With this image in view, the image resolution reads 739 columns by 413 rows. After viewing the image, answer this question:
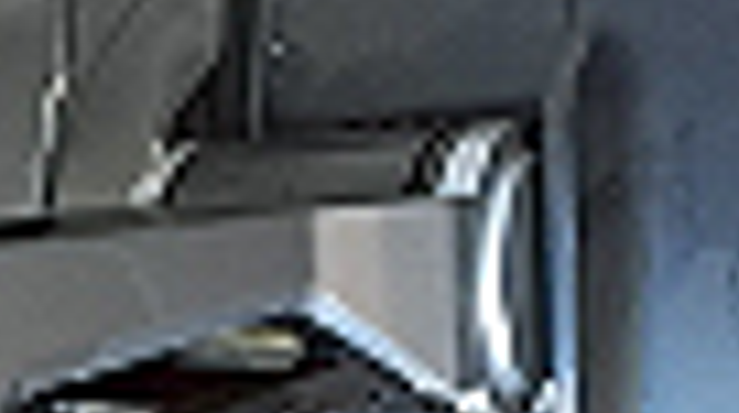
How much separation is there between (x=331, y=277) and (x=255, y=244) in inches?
1.53

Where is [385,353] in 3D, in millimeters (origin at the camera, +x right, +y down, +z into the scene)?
(6, 51, 326)

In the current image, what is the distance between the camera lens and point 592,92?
1.429 ft

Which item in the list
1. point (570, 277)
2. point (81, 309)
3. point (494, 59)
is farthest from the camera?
point (494, 59)

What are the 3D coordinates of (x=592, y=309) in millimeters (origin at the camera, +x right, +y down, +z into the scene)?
(100, 47, 428)

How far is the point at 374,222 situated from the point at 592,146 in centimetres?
15.6

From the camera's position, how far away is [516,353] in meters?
0.38

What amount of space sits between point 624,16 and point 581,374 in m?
0.16

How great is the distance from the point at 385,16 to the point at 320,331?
0.23m

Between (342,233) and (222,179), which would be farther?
(222,179)

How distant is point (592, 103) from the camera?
435mm

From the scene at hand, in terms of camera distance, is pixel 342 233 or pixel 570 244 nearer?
pixel 342 233

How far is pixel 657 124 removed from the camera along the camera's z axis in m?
0.42

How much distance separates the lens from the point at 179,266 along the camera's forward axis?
24.3 centimetres

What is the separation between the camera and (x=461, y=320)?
356 millimetres

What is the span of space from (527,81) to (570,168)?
0.08 meters

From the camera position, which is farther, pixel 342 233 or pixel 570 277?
pixel 570 277

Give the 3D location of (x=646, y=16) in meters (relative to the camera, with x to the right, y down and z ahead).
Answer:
(0.121, -0.082, 0.428)

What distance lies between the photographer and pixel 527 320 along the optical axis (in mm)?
387

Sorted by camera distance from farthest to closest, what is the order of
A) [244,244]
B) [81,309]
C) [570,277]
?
1. [570,277]
2. [244,244]
3. [81,309]

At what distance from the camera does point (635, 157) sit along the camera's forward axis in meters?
0.42

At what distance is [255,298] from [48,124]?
36.4cm

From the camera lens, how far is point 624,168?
1.400 ft
